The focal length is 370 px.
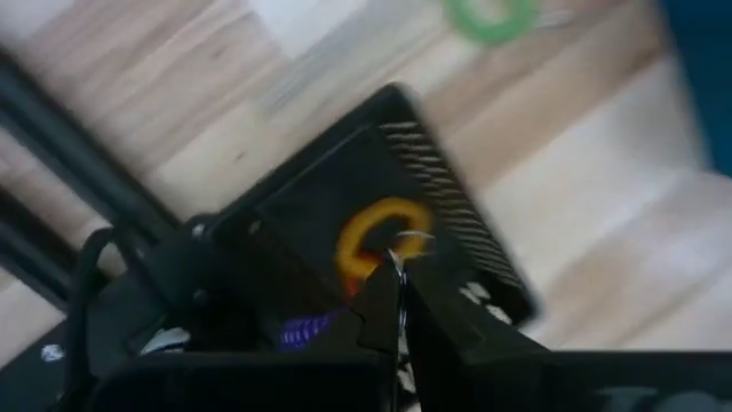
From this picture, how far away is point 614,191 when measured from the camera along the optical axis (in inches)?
10.20

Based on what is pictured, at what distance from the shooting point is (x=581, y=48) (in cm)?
22.5

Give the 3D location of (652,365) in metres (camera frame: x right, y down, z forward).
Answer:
(0.027, 0.015, 0.035)

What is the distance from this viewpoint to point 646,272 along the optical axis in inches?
11.25

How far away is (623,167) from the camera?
0.255m

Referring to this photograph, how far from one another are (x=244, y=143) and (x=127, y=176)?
6.3 cm

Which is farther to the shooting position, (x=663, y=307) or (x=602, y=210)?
(x=663, y=307)

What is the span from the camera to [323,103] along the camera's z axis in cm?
21.0

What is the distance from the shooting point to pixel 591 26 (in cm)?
22.2

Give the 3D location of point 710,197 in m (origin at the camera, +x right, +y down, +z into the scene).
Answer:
(0.256, -0.009, 0.274)

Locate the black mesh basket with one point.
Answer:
(451, 223)

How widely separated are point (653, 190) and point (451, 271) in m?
0.160

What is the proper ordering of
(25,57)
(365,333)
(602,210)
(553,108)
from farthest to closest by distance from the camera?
(602,210)
(553,108)
(25,57)
(365,333)

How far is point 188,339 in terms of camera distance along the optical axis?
0.637ft

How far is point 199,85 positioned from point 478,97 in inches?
6.26

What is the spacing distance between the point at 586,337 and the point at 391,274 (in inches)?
10.91

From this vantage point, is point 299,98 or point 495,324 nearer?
point 495,324

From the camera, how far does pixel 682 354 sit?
1.39 inches
